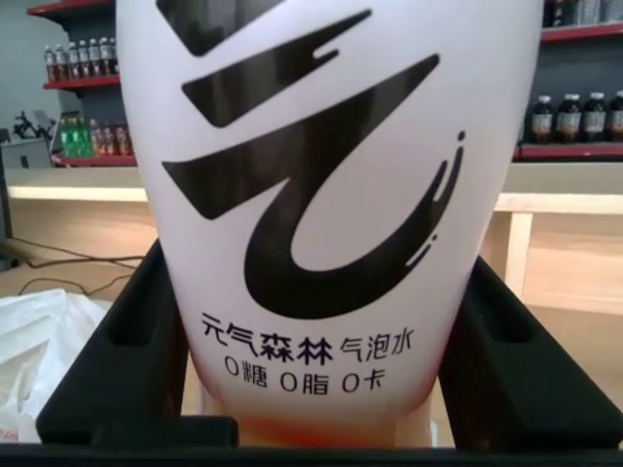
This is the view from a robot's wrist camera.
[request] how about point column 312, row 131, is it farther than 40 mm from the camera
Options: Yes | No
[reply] Yes
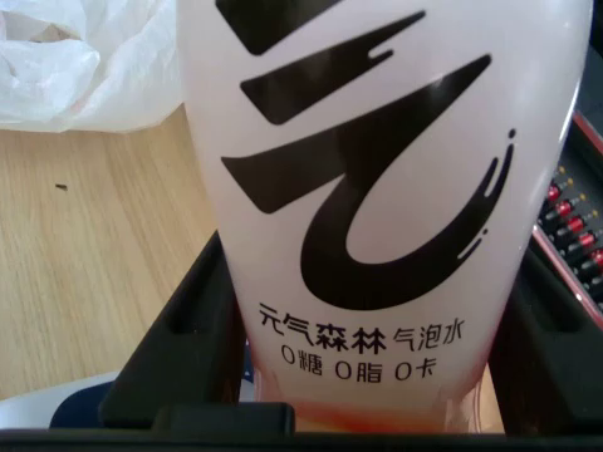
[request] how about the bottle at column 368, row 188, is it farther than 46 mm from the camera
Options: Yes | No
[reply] Yes
